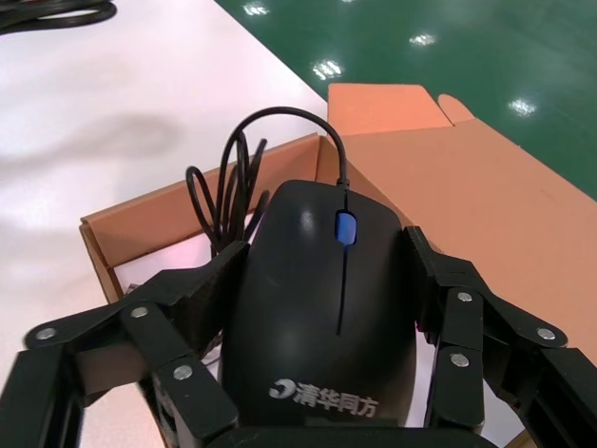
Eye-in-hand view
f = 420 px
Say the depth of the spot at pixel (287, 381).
The distance from the camera to the spot at pixel (287, 381) is 10.7 centimetres.
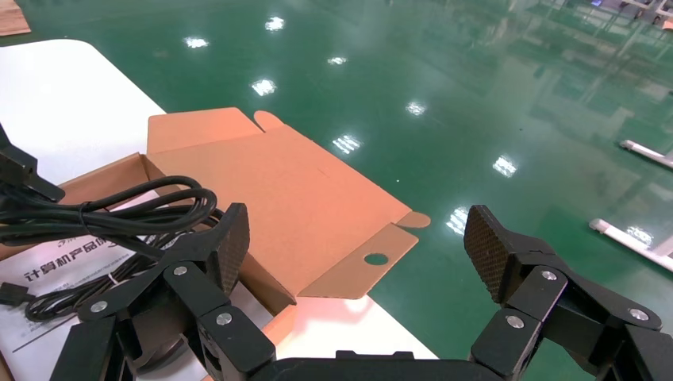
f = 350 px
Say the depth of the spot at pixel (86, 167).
The distance from the camera to the spot at pixel (86, 167) is 40.4 centimetres.
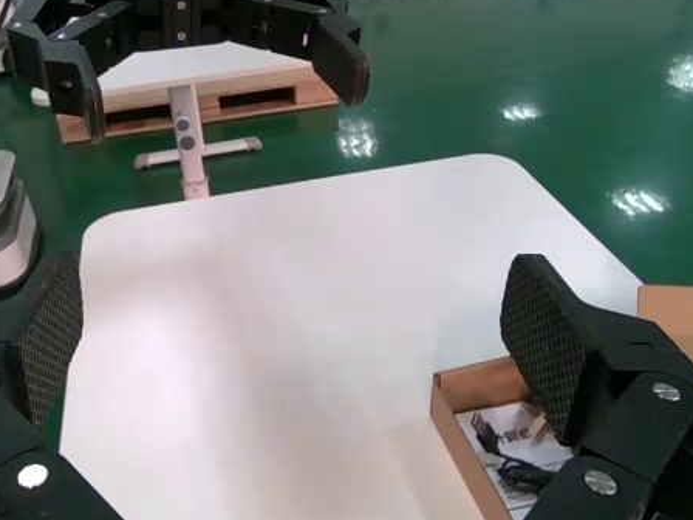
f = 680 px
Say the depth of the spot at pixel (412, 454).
The distance from the camera to the spot at pixel (412, 454) is 57.3 centimetres.
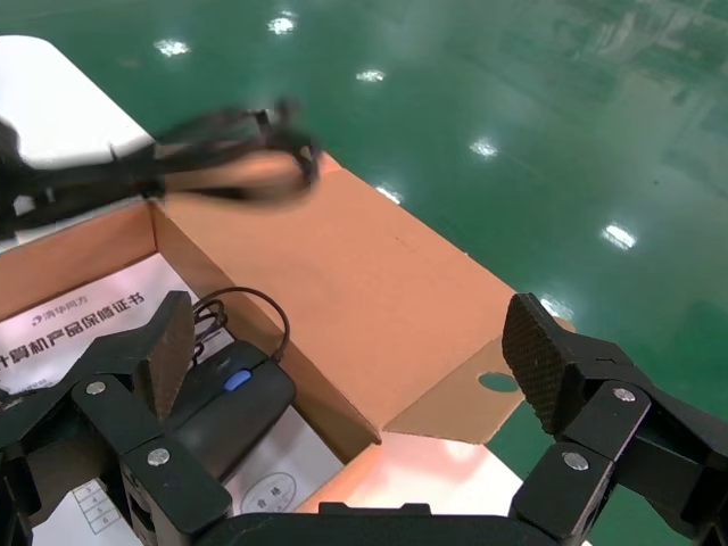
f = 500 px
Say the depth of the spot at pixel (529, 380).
The distance from the camera to the spot at pixel (529, 380) is 13.9 centimetres.
